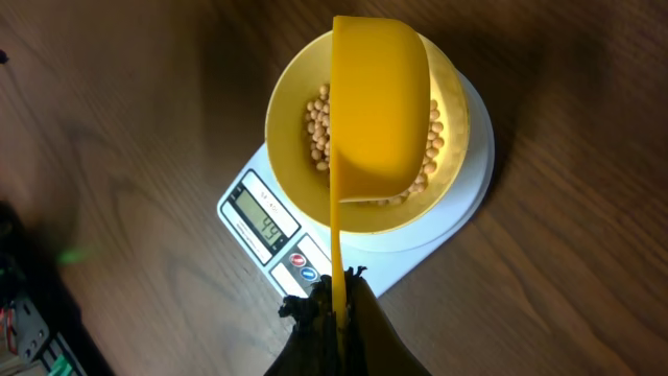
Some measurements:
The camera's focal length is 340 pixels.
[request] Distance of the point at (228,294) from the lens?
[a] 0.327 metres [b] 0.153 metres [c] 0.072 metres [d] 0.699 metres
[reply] [a] 0.327 metres
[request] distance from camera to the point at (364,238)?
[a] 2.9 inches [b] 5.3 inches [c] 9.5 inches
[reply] [c] 9.5 inches
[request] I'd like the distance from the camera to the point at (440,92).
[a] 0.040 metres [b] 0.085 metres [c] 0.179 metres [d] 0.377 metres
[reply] [c] 0.179 metres
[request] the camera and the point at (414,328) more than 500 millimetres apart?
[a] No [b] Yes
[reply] [a] No
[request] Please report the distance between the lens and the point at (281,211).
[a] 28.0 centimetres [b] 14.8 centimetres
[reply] [a] 28.0 centimetres
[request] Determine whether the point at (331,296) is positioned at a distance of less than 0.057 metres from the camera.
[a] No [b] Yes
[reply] [a] No
